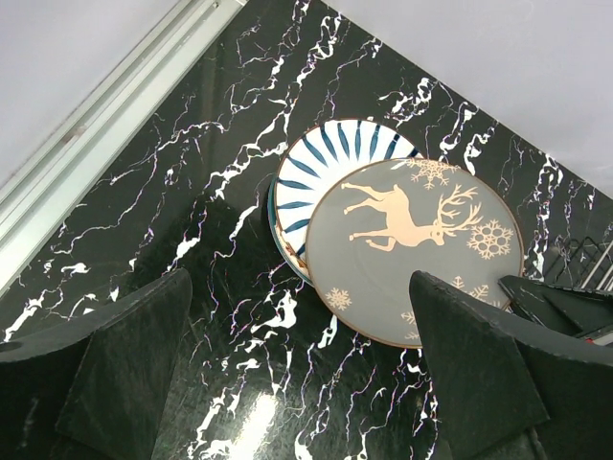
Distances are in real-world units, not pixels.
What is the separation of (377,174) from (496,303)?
16.7cm

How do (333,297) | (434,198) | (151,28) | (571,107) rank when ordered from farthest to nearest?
1. (571,107)
2. (151,28)
3. (434,198)
4. (333,297)

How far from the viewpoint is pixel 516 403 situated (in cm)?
7.6

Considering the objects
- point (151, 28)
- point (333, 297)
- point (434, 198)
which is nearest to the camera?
point (333, 297)

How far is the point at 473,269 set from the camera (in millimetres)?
358

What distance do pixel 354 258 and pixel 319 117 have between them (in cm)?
20.7

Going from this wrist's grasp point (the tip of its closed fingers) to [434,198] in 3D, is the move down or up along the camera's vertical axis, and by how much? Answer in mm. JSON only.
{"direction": "up", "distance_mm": 55}

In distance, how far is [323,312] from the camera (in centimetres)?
41.1

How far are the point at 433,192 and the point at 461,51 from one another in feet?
0.828

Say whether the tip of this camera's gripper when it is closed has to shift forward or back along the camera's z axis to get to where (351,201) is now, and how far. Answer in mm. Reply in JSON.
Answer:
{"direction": "forward", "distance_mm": 232}

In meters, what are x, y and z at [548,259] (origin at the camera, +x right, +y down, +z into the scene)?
(0.341, 0.036, 0.524)

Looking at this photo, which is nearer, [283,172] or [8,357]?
[8,357]

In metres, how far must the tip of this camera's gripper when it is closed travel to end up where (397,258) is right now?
0.237

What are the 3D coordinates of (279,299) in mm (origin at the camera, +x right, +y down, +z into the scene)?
(-31, 71, 401)

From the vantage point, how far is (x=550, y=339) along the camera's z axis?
3.22 inches

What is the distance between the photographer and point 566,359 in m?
0.064

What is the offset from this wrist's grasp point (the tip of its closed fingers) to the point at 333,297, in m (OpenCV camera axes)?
(0.027, 0.042, 0.207)

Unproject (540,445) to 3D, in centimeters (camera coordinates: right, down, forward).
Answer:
(4.5, 4.1, 7.1)

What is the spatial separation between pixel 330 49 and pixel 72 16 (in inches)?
12.09

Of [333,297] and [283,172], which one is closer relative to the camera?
[333,297]

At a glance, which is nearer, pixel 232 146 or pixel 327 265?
pixel 327 265

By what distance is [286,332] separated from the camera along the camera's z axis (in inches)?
15.52

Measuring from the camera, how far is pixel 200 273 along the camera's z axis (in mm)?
385

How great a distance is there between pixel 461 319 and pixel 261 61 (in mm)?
458

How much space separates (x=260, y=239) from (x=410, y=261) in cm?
16.1

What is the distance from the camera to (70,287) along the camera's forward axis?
13.70 inches

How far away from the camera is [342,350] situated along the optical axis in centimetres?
40.6
